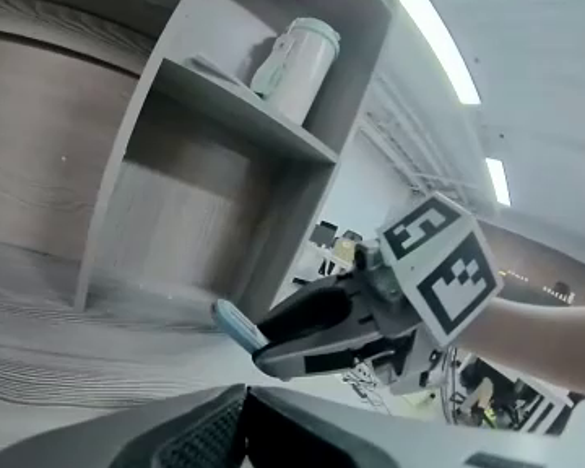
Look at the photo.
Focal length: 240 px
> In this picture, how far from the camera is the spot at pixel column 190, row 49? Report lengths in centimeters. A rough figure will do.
29
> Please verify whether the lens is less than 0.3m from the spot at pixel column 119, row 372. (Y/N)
Y
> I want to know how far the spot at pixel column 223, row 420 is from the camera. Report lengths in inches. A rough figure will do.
3
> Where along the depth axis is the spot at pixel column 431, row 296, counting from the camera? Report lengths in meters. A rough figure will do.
0.14
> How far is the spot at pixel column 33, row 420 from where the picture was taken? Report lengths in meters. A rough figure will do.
0.07
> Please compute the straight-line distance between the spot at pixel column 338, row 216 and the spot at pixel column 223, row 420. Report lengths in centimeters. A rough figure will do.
416
